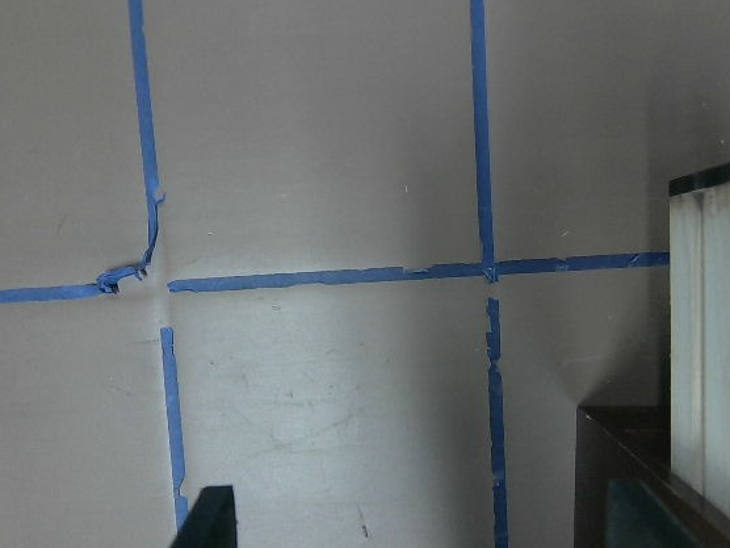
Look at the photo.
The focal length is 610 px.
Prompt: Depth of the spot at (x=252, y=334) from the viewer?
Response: 450 mm.

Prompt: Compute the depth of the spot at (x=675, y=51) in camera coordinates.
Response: 428 mm.

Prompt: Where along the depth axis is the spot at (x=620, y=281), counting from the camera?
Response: 441 mm.

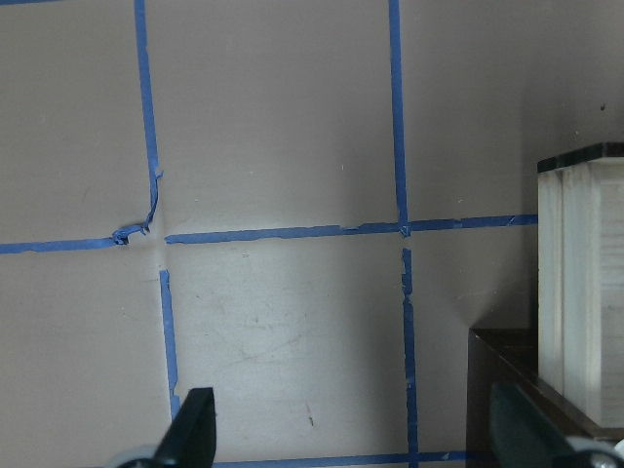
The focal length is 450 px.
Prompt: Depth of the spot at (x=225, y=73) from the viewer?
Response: 432 mm.

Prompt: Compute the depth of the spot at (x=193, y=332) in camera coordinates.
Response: 455 mm.

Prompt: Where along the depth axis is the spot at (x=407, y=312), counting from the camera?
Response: 450 mm.

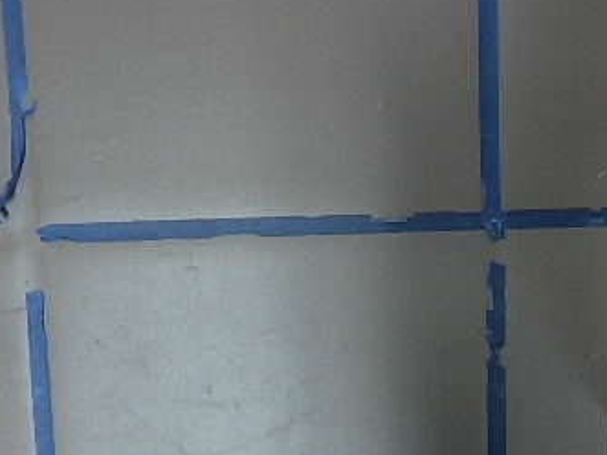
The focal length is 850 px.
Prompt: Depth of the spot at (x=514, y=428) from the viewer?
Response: 444 mm.

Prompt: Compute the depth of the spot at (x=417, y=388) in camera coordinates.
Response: 444 mm.

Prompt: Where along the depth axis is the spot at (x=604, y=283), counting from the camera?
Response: 435 mm.

